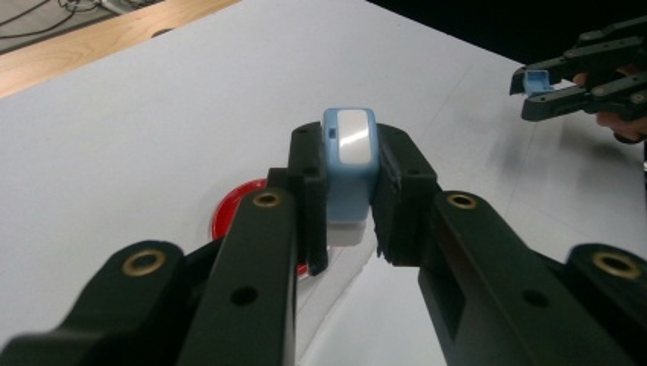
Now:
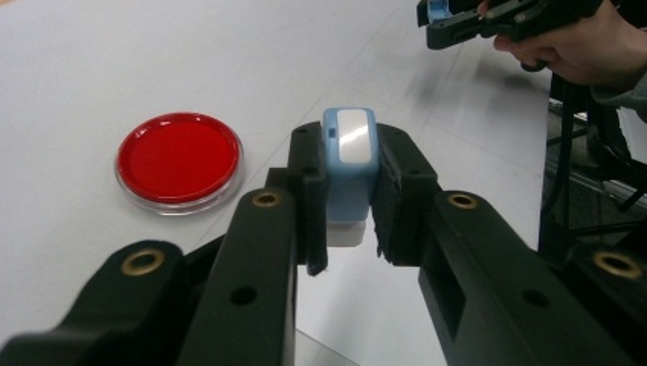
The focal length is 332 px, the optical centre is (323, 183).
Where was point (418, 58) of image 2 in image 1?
[498, 121]
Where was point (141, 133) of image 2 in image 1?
[235, 200]
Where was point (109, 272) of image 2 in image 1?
on the gripper
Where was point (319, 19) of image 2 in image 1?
[395, 75]
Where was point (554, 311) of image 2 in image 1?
on the gripper
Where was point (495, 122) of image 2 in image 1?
[586, 198]
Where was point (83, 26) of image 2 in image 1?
[176, 80]
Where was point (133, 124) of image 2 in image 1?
[223, 185]
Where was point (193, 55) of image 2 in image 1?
[276, 112]
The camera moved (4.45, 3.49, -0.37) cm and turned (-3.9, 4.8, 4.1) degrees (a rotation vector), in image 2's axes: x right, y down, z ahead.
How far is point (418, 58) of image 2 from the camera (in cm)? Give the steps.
Match in image 1: (498, 121)
Lens distortion: small
With the camera's turn undone = (498, 121) rotated by (3.9, -4.8, -4.1) degrees = (461, 89)
Disparity in x = 461 - 418 = 43 px
Pixels from centre = 461 - 323 = 138 px
Depth = (focal length * move right - pixels from centre * move ahead) / disparity = (332 * 4.45 - 138 * (-0.37)) / 43 = (1477.4 - (-51.06)) / 43 = 1528.46 / 43 = 35.5 cm
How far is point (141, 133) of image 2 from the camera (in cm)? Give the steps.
Match in image 1: (235, 200)
Lens distortion: small
With the camera's turn undone = (235, 200) rotated by (3.9, -4.8, -4.1) degrees = (205, 185)
Disparity in x = 205 - 141 = 64 px
Pixels from centre = 205 - 323 = -118 px
Depth = (focal length * move right - pixels from centre * move ahead) / disparity = (332 * 4.45 - (-118) * (-0.37)) / 64 = (1477.4 - 43.66) / 64 = 1433.74 / 64 = 22.4 cm
